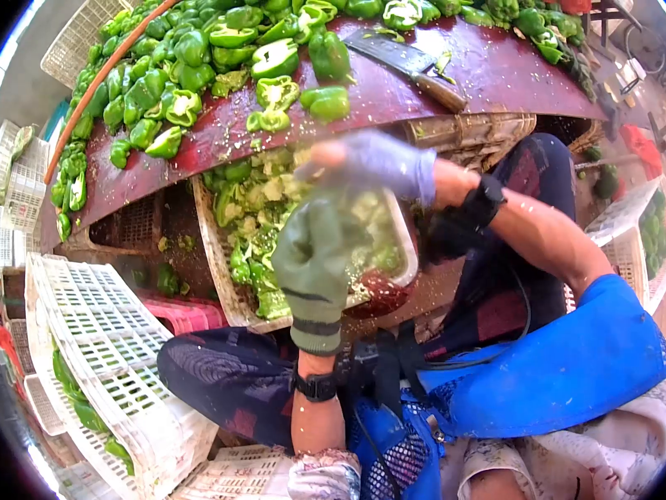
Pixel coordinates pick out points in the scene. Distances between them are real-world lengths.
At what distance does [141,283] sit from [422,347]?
2.992ft

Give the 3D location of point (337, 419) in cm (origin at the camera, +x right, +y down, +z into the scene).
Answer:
(0.3, 19.8, 25.1)

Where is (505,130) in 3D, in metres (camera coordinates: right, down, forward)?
(0.330, -0.226, 0.368)

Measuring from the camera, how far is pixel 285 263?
21.8 cm

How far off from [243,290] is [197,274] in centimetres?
35.7

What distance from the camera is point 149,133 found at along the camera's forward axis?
1.290ft

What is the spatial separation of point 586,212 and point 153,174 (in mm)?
1353

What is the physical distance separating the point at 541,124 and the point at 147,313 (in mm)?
1401

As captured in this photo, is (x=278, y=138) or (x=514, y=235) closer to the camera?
(x=514, y=235)

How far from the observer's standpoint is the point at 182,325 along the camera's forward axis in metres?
0.489

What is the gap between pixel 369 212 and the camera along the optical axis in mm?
447

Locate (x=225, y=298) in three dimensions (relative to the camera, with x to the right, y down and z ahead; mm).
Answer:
(-202, 91, 445)

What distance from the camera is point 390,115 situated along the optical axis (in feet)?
1.137

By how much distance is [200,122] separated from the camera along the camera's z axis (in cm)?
40.1

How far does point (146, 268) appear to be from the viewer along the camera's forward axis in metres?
0.791

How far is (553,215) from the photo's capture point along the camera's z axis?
19.4 centimetres

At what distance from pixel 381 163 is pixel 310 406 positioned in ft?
0.842

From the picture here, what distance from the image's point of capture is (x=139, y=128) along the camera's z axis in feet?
1.263

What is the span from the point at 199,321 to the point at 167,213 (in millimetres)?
479

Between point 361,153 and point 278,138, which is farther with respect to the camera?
point 278,138
